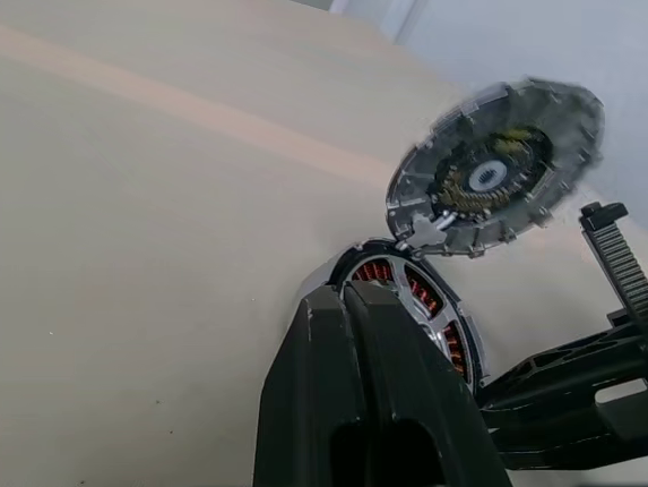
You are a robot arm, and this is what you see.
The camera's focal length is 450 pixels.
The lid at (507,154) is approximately 0.081m in width.
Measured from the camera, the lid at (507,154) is 0.165m away.
